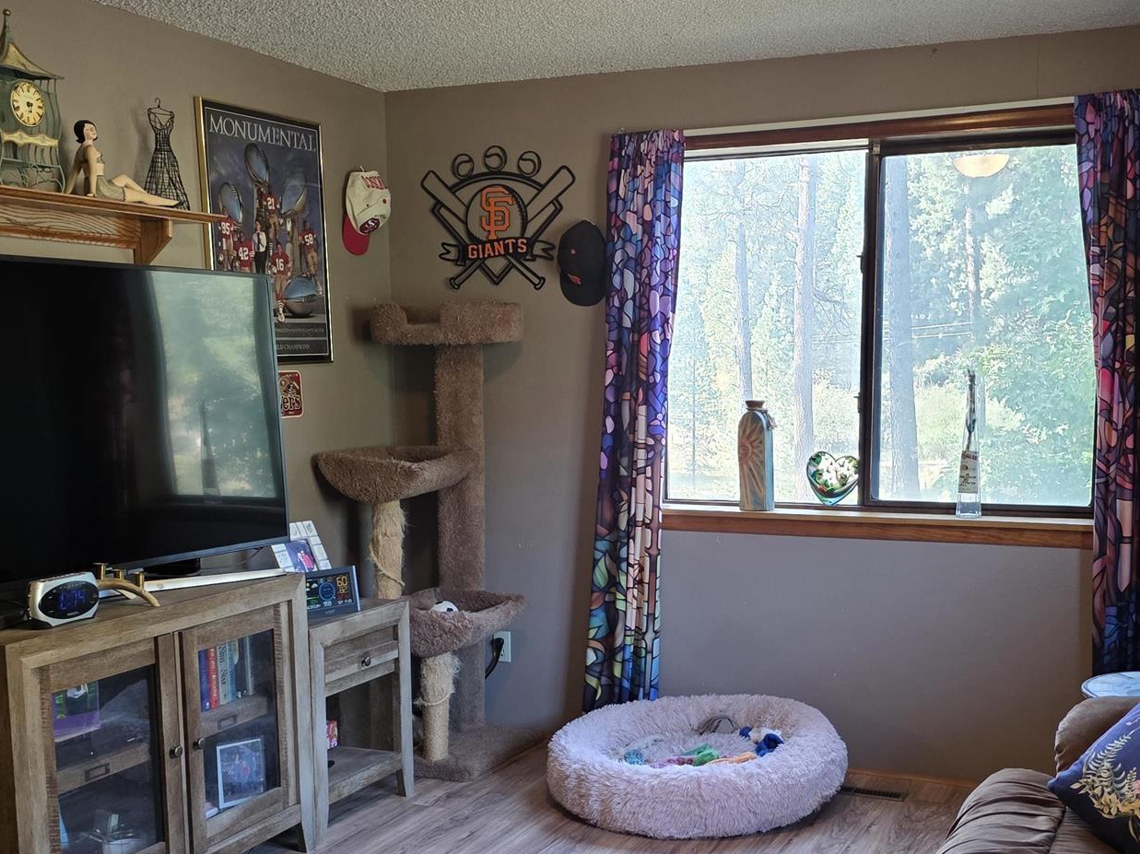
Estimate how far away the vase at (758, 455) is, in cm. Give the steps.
Edges: (754, 399), (756, 510)
Physical span ≈ 37.6 cm
Span in the image = √((756 - 754)² + (510 - 399)²) = 111 px
Focal length ≈ 1410 px
Distance from the camera = focal length × physical span / span in the image = 1410 × 37.6 / 111 = 477.6 cm
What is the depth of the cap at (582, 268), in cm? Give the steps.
Edges: (581, 220), (583, 306)
Physical span ≈ 29.6 cm
Span in the image = √((583 - 581)² + (306 - 220)²) = 86 px
Distance from the camera = focal length × physical span / span in the image = 1410 × 29.6 / 86 = 485.3 cm
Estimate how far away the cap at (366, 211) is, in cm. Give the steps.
Edges: (363, 168), (359, 255)
Physical span ≈ 30.2 cm
Span in the image = √((363 - 359)² + (255 - 168)²) = 87 px
Distance from the camera = focal length × physical span / span in the image = 1410 × 30.2 / 87 = 489.4 cm
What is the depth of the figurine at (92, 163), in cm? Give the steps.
Edges: (65, 190), (179, 205)
Physical span ≈ 30.7 cm
Span in the image = √((179 - 65)² + (205 - 190)²) = 115 px
Distance from the camera = focal length × physical span / span in the image = 1410 × 30.7 / 115 = 376.4 cm
